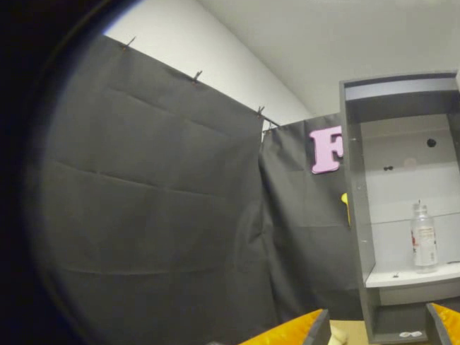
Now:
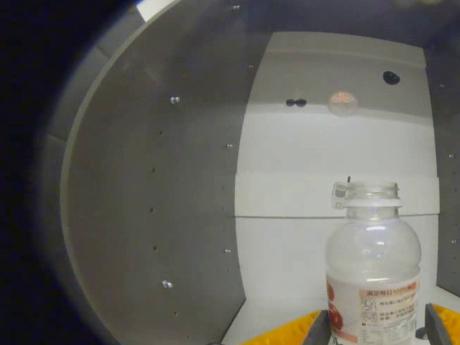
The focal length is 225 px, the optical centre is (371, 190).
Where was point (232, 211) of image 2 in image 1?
[369, 221]
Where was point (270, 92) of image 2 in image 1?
[374, 164]
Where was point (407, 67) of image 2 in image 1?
[439, 132]
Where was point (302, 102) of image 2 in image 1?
[391, 168]
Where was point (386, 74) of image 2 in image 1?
[428, 141]
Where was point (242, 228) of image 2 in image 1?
[374, 228]
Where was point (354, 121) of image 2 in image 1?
[418, 172]
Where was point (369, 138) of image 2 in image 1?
[426, 180]
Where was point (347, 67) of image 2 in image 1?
[407, 142]
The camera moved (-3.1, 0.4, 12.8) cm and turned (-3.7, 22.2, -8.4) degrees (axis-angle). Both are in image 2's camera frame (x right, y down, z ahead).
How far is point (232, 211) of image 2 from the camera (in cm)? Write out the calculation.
Match in image 1: (369, 221)
Lens distortion: too large to triangulate
Depth by eye ≈ 8.9 cm
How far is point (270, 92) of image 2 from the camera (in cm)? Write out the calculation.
Match in image 1: (374, 164)
Lens distortion: too large to triangulate
Depth by eye ≈ 10.1 cm
